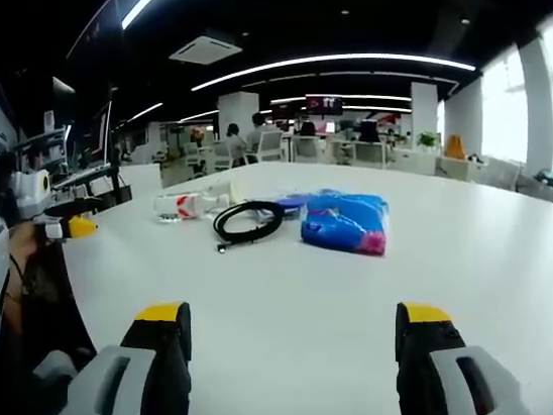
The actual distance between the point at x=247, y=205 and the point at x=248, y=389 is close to 0.352 meters.
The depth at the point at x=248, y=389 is 0.118 meters.
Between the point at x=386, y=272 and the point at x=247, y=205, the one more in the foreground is the point at x=386, y=272.
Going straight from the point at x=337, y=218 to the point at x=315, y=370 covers 0.225 meters.
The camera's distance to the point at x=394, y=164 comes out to 2.700 meters.
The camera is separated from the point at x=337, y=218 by 0.316 meters.
